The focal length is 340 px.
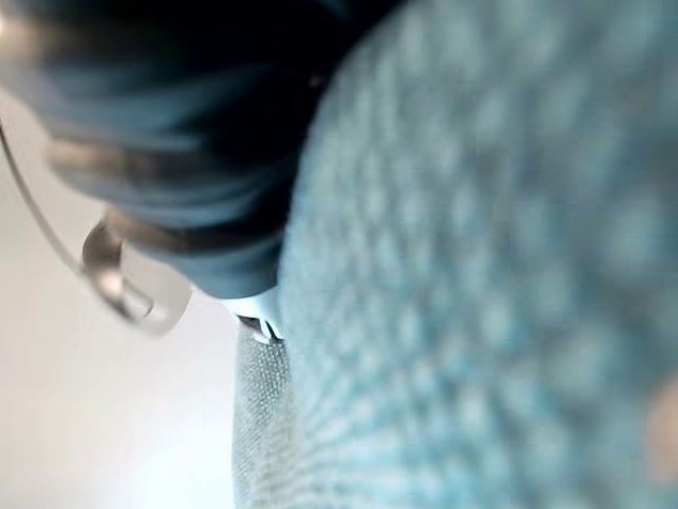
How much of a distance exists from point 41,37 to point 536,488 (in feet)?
0.336

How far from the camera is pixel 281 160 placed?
6.5cm

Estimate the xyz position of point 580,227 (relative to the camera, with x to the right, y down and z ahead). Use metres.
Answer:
(0.038, -0.004, 0.055)

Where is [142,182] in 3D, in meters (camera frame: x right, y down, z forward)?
(-0.039, -0.014, 0.067)

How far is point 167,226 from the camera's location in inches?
3.21

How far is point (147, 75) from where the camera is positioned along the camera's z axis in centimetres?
5.1

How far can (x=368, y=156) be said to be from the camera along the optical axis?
0.048 meters

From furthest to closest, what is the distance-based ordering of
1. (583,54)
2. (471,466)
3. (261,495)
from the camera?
(261,495) → (471,466) → (583,54)

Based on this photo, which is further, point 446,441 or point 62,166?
point 62,166

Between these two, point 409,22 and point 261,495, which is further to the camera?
point 261,495

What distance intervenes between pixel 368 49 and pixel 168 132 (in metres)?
0.036

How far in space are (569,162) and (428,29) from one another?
25mm

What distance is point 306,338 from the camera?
6.1 centimetres

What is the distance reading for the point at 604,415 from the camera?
50mm

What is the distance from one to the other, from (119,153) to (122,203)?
13 mm

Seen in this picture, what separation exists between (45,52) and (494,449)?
9.4 centimetres

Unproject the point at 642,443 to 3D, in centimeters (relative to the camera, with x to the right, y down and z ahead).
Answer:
(4.2, 2.6, 4.7)

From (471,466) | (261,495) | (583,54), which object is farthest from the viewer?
(261,495)

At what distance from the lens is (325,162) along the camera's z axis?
0.180 feet

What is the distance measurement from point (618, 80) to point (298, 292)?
51mm

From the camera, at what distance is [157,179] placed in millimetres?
66

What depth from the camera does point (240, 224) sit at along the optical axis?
7.7cm

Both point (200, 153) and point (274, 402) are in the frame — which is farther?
point (274, 402)
